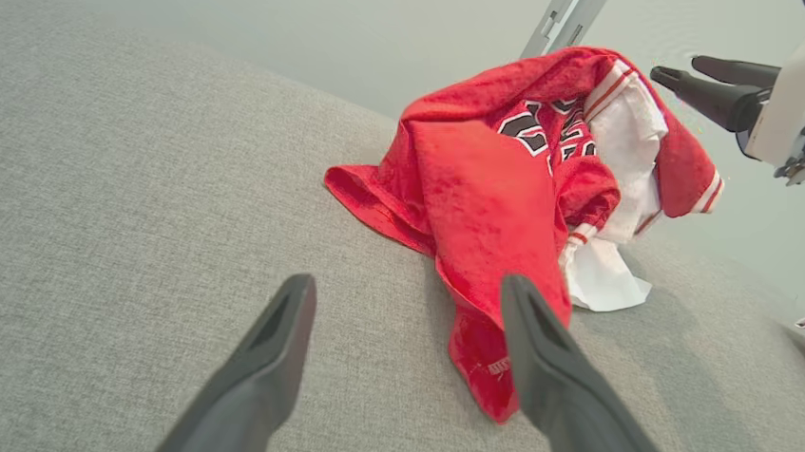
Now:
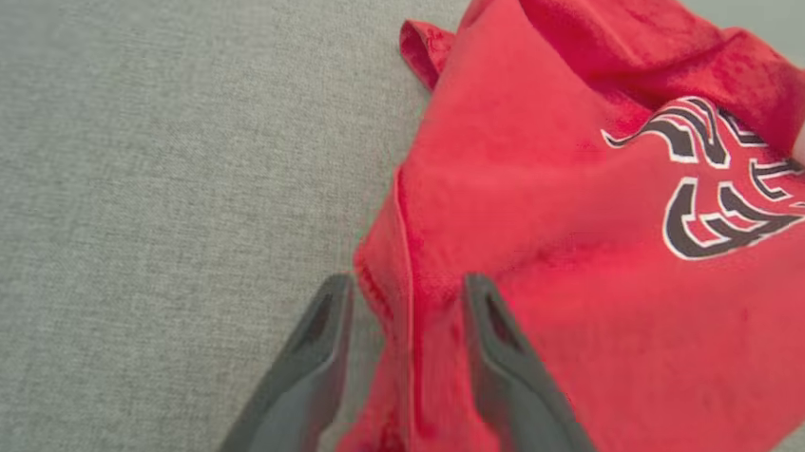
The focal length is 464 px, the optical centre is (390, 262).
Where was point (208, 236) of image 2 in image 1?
[181, 274]
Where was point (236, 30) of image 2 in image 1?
[218, 151]
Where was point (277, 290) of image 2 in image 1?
[222, 313]
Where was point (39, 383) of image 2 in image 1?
[54, 346]
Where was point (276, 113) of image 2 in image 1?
[238, 206]
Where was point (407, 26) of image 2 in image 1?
[336, 164]
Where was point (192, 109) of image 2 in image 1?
[181, 196]
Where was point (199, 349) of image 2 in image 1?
[165, 341]
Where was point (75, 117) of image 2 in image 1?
[100, 189]
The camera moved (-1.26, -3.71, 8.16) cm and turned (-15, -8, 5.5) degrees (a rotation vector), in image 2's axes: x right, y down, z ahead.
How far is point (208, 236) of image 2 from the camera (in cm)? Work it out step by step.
In image 1: (181, 274)
Lens distortion: small
Corrected for the turn = (181, 274) rotated by (15, 8, -5.5) degrees = (248, 170)
Parallax in y = 170 - 236 = -66 px
Pixels from centre = 170 - 262 = -92 px
Depth = (focal length · move down - pixels from centre · move ahead) / parallax = (464 · (-3.71) - (-92) · 8.16) / (-66) = (-1721.44 - (-750.72)) / (-66) = -970.72 / (-66) = 14.7 cm
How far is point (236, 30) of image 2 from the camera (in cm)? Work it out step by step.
In image 1: (218, 151)
Lens distortion: small
Corrected for the turn = (218, 151) rotated by (15, 8, -5.5) degrees = (260, 35)
Parallax in x = 260 - 236 = 24 px
Pixels from centre = 260 - 390 = -130 px
Depth = (focal length · move right - pixels from centre · move ahead) / parallax = (464 · (-1.26) - (-130) · 8.16) / 24 = (-584.64 - (-1060.8)) / 24 = 476.16 / 24 = 19.8 cm
